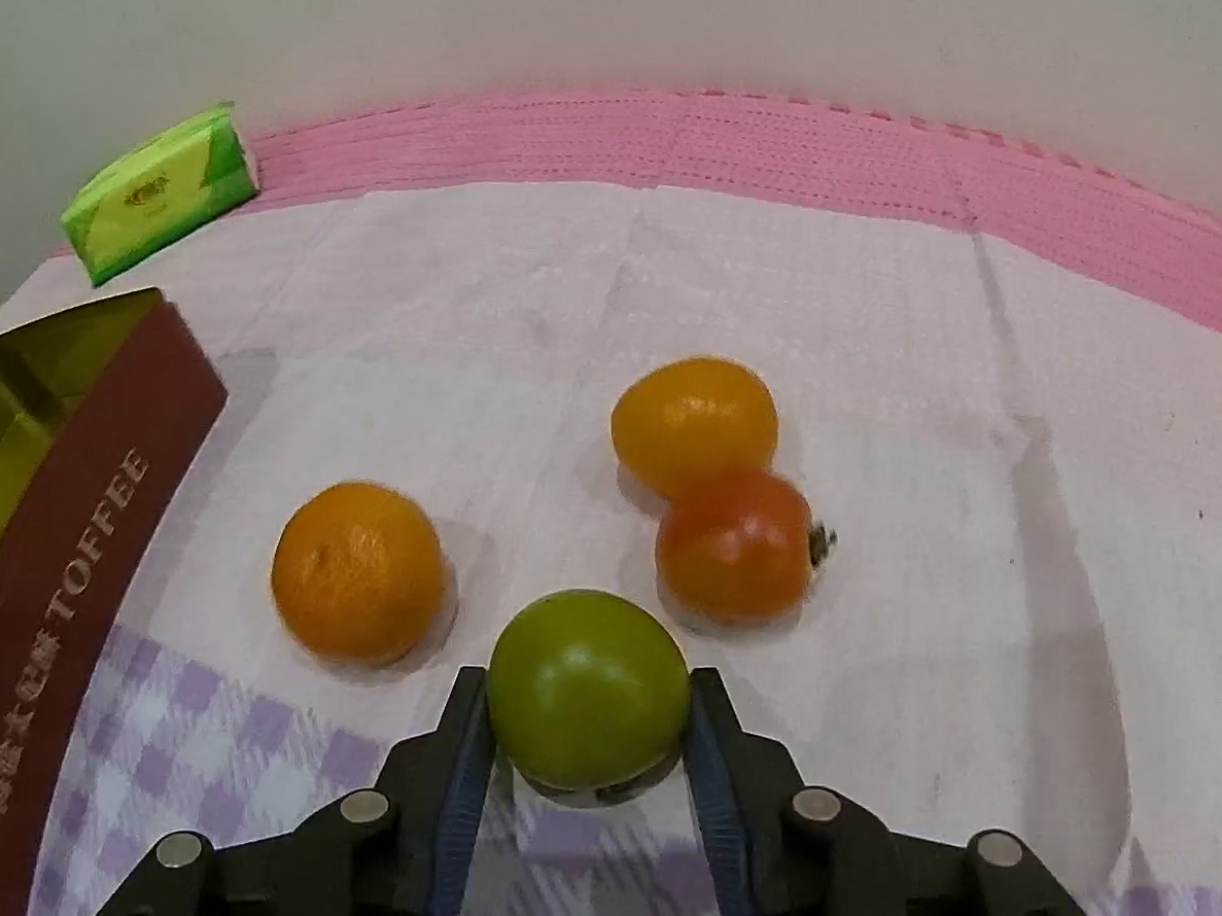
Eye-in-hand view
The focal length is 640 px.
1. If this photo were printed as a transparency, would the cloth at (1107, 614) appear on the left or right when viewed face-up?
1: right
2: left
1
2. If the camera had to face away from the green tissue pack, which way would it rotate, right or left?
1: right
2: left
1
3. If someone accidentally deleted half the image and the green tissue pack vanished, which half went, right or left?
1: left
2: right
1
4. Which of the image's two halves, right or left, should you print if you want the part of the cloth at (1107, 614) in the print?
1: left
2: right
2
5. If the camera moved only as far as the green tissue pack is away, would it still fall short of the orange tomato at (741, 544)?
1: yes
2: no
2
